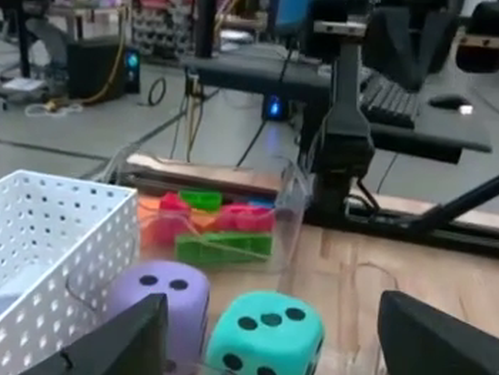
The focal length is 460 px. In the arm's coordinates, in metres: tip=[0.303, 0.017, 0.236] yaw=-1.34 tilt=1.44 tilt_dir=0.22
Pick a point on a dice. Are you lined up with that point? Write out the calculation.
Dice: at (264, 347)
Where the gripper would land if lowered vertically: below the image
Gap right in the image ~ 0.027 m
Gap up in the image ~ 0.183 m
Image right, in the arm's axes = (cos(yaw), sin(yaw)) = (cos(-1.34), sin(-1.34)) = (0.229, -0.973)
Image up, in the arm's axes = (-sin(yaw), cos(yaw)) = (0.973, 0.229)
Move = gap right * image right + gap up * image up = 0.027 * (0.229, -0.973) + 0.183 * (0.973, 0.229) = (0.184, 0.016) m
Target = tip + move = (0.303, 0.017) + (0.184, 0.016) = (0.487, 0.033) m
Length of the move = sqrt(0.184**2 + 0.016**2) = 0.185 m
Lined up (within 0.02 m)? 0.185 >= 0.02, so no
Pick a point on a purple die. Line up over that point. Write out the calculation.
Purple die: at (168, 277)
Where the gripper would land if lowered vertically: below the image
Gap right in the image ~ -0.057 m
Gap up in the image ~ 0.264 m
Image right, in the arm's axes = (cos(yaw), sin(yaw)) = (cos(-1.34), sin(-1.34)) = (0.229, -0.973)
Image up, in the arm's axes = (-sin(yaw), cos(yaw)) = (0.973, 0.229)
Move = gap right * image right + gap up * image up = -0.057 * (0.229, -0.973) + 0.264 * (0.973, 0.229) = (0.244, 0.116) m
Target = tip + move = (0.303, 0.017) + (0.244, 0.116) = (0.547, 0.133) m
Length of the move = sqrt(0.244**2 + 0.116**2) = 0.270 m
Lined up before the move (within 0.02 m)? 0.270 >= 0.02, so no
